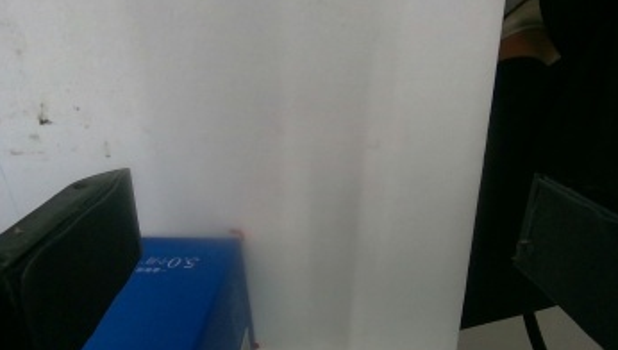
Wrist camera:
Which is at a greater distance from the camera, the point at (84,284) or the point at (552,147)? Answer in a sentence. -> As for the point at (84,284) and the point at (552,147), the farther away is the point at (552,147).
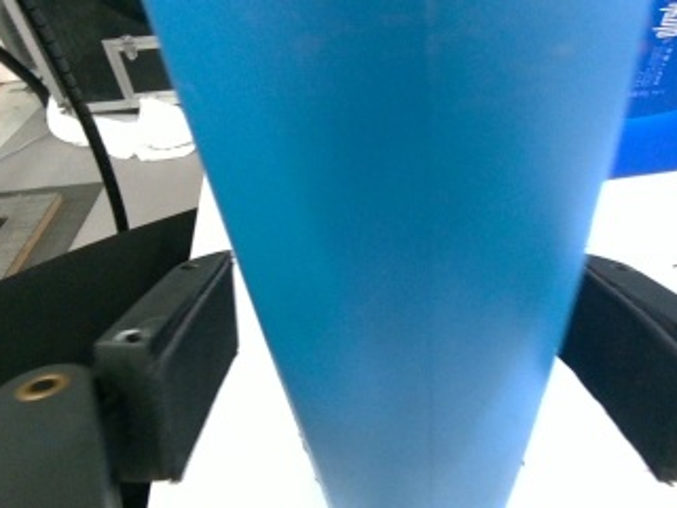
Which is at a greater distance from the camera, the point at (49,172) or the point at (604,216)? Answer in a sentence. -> As for the point at (49,172) and the point at (604,216), the farther away is the point at (49,172).
